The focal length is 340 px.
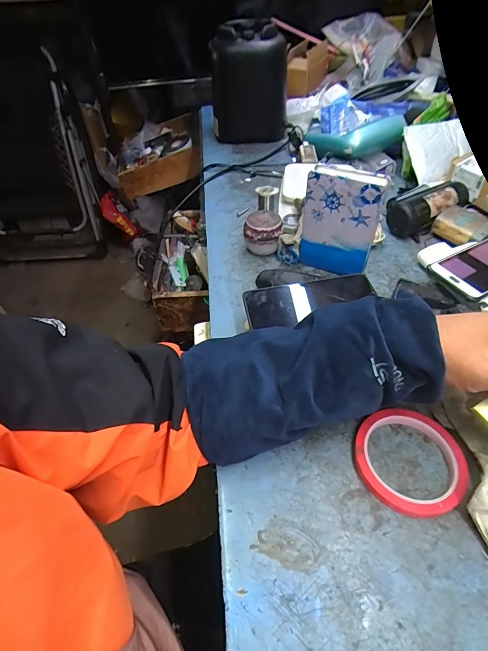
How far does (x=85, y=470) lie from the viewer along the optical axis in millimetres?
215

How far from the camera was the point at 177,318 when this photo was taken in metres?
0.671

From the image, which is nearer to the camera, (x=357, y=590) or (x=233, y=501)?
(x=357, y=590)

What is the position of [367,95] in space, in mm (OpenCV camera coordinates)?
(279, -519, 778)

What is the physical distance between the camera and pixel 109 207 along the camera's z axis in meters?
1.848

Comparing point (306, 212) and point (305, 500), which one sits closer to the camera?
point (305, 500)

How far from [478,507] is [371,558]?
9.6 centimetres

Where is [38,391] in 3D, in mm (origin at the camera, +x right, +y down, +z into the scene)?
(-121, 39, 203)

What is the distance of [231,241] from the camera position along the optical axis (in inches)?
23.34

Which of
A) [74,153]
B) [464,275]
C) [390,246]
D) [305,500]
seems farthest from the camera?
[74,153]

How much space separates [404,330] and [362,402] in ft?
0.230

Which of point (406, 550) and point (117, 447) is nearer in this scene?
point (117, 447)

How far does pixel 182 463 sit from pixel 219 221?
1.535 feet

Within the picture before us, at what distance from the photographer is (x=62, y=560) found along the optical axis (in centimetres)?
18.1

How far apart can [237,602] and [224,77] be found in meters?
0.931

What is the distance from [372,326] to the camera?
0.285 meters

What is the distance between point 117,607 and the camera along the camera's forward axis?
0.216 meters

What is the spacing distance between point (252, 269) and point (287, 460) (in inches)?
11.81

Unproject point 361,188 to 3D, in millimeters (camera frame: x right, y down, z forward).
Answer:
(142, -165, 417)

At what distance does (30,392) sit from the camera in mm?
198

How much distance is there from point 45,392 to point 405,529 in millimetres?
304

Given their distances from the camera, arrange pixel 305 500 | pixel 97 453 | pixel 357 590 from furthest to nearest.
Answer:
pixel 305 500, pixel 357 590, pixel 97 453

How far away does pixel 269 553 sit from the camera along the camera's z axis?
28.7 cm
